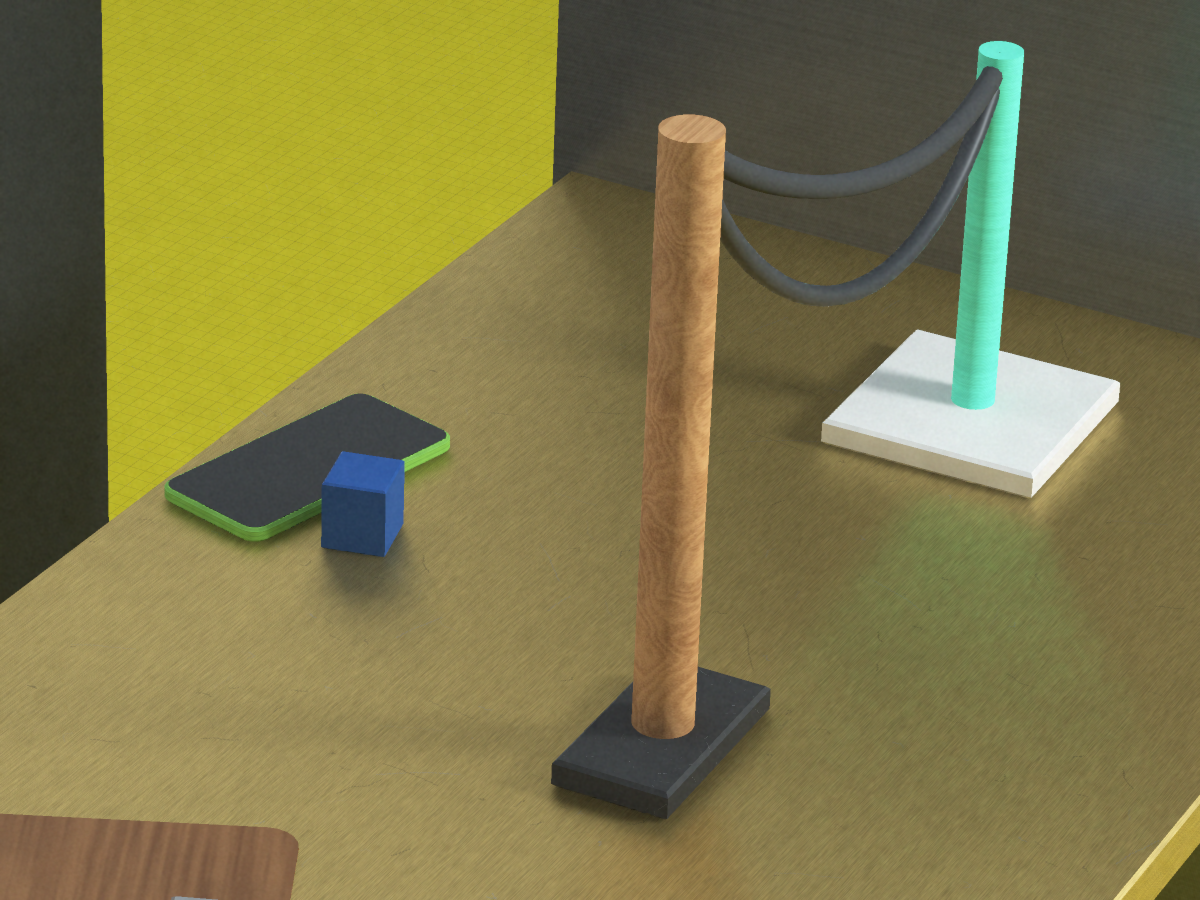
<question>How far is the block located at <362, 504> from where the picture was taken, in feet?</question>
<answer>I'd say 8.1 feet.</answer>
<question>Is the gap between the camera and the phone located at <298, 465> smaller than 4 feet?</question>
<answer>no</answer>
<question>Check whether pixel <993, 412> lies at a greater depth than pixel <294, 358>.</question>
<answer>no</answer>
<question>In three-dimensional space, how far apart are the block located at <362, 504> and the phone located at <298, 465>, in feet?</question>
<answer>That's roughly 0.3 feet.</answer>
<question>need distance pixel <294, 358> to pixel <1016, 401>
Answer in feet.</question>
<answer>About 4.9 feet.</answer>
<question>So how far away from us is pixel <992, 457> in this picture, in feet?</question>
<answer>I'd estimate 8.4 feet.</answer>
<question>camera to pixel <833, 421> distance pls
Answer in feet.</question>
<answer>About 8.5 feet from the camera.</answer>
